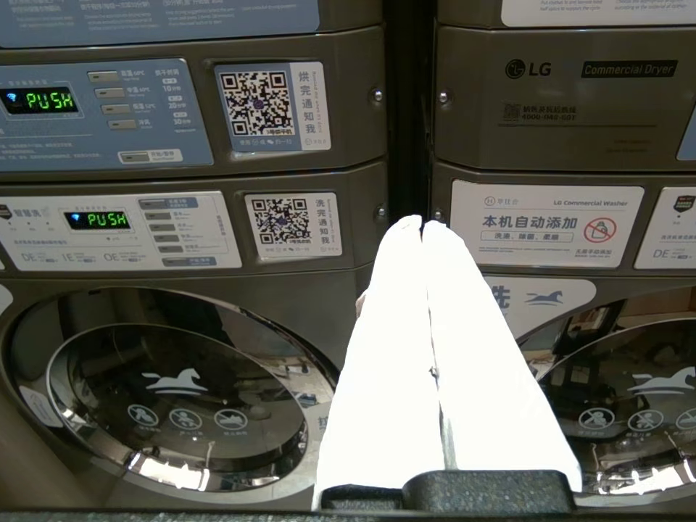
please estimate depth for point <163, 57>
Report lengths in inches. Estimated at 17.5in.
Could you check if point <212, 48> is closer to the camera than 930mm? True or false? true
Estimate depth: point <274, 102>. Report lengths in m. I'd estimate 0.468m.
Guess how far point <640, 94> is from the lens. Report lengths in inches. That's 16.4in.
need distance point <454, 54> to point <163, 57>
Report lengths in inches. Looks like 10.4in.
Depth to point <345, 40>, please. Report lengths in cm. About 43.4cm.
